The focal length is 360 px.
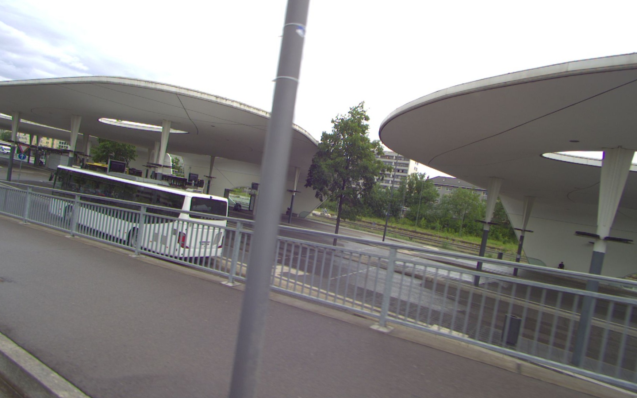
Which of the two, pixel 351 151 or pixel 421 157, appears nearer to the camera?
pixel 421 157

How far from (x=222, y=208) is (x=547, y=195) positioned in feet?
77.2

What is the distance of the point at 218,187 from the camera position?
6413 centimetres

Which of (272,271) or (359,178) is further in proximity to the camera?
(359,178)

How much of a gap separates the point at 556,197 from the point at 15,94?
3959cm

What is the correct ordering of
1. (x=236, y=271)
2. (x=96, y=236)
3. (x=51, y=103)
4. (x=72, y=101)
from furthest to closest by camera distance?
(x=51, y=103) → (x=72, y=101) → (x=236, y=271) → (x=96, y=236)

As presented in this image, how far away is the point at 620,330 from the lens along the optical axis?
17.2m

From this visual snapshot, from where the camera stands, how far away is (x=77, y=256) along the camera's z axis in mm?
6303

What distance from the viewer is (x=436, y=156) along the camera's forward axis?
725 inches

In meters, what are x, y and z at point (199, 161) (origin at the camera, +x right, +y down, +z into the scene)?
(-21.63, -6.53, 65.83)

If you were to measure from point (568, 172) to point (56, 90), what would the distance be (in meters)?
28.9

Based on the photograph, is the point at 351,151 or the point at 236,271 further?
the point at 351,151

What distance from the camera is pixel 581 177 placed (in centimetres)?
1885

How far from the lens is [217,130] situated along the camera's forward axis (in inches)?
885

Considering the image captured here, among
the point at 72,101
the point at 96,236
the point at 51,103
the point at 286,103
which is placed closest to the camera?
the point at 286,103

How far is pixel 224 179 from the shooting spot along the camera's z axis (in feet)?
208

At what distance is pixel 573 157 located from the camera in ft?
57.5

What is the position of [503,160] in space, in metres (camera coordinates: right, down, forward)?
(9.04, -1.81, 17.80)

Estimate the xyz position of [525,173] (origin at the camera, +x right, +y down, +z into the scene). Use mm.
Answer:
(11165, -1314, 19651)

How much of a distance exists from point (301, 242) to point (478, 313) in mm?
14349

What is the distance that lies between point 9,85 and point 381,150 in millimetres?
25467

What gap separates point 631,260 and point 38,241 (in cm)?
4519

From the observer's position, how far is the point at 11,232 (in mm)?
8134
